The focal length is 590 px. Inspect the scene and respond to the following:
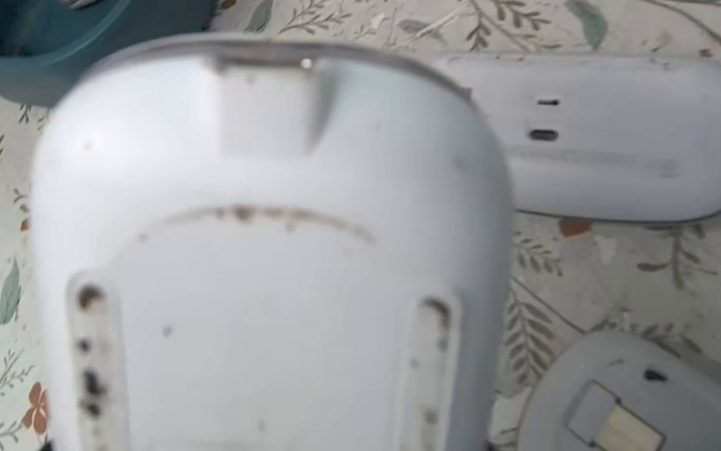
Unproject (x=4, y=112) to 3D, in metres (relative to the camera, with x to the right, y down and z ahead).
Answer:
(-0.207, -0.060, 0.312)

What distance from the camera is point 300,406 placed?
0.198 feet

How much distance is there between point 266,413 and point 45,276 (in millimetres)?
25

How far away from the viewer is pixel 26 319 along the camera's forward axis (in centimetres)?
26.3

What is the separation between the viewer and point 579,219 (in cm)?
21.6

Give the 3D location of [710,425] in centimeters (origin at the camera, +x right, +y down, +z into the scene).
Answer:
(8.5, 4.4, 16.9)

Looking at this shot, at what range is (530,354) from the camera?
207 mm

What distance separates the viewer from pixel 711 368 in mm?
194

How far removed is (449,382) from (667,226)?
0.172m

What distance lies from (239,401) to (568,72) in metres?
0.179

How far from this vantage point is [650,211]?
0.630ft

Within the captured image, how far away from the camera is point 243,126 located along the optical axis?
0.051m

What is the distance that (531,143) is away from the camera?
20.1 centimetres

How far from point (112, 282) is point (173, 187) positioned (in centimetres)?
1.1

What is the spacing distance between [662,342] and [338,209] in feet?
0.569

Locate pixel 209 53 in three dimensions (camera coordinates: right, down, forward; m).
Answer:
(-0.014, -0.015, 0.051)

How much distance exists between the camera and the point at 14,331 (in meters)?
0.263

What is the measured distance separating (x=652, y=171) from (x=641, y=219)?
0.015 meters
